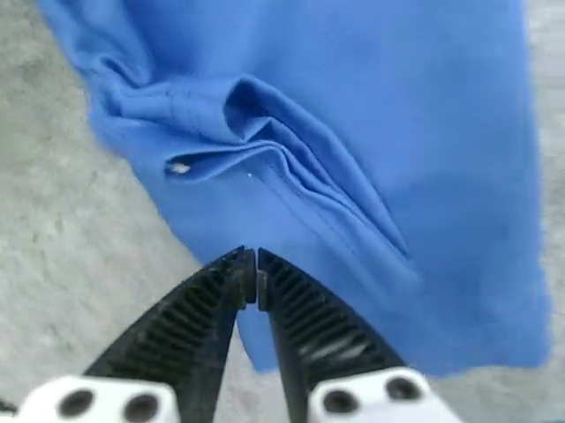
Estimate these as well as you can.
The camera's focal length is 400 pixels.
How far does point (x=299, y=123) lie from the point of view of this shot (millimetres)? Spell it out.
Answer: One hundred thirty-seven millimetres.
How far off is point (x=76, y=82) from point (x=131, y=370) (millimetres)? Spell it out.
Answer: One hundred four millimetres.
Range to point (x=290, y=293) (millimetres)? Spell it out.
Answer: One hundred ten millimetres.
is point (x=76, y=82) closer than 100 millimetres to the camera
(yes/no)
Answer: No.
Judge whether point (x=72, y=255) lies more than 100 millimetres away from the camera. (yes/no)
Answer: Yes.
